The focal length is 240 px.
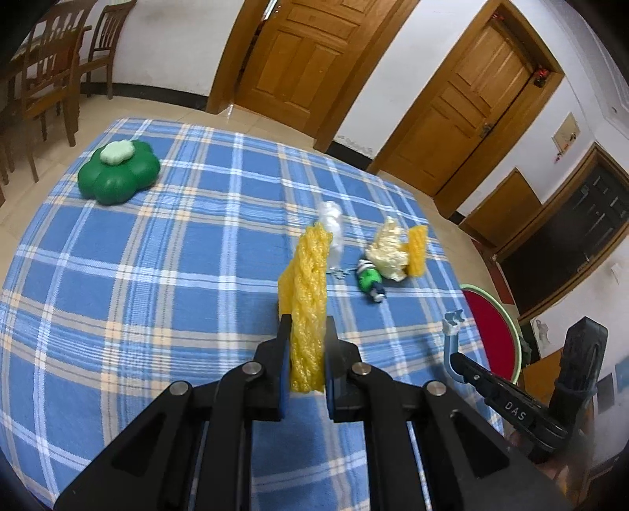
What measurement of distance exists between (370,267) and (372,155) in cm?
172.6

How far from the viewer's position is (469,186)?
1790mm

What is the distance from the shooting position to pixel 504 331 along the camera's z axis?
0.389 meters

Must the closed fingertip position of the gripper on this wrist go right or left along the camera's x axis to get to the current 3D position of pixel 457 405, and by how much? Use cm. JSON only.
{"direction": "right", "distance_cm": 4.3}

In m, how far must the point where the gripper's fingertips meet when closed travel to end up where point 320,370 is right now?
0.044

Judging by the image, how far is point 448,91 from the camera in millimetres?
1346

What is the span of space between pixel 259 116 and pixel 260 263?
1923 millimetres

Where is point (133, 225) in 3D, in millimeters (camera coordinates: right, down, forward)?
(-157, -30, 169)

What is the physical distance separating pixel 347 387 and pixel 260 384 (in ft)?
0.093

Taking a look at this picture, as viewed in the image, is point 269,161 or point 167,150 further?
point 269,161

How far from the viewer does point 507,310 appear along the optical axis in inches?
66.38

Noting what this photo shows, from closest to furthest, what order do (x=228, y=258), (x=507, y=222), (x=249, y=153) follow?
(x=228, y=258)
(x=249, y=153)
(x=507, y=222)

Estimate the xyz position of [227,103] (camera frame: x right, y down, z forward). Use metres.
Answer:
(-0.677, -1.259, 1.557)

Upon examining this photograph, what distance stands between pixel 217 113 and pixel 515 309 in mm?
3312

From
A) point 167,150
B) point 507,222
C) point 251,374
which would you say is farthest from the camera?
point 507,222

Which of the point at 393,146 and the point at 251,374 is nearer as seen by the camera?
the point at 251,374

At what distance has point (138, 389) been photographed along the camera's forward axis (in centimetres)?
10.7

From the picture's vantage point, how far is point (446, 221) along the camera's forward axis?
6.682ft

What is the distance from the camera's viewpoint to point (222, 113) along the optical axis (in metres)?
1.509

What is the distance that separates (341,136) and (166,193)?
5.488 feet

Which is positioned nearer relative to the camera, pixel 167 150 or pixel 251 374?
pixel 251 374

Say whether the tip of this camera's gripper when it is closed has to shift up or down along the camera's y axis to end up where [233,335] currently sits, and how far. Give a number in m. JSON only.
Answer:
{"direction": "down", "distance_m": 0.019}

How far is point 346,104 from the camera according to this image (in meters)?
1.401

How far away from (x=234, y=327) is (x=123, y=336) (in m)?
0.084

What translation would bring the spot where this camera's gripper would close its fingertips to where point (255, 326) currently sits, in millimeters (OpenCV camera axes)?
(-41, 15, 41)

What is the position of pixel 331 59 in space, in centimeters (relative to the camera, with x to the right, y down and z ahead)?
(14.4, -146.6, 131.2)

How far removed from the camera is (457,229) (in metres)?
2.075
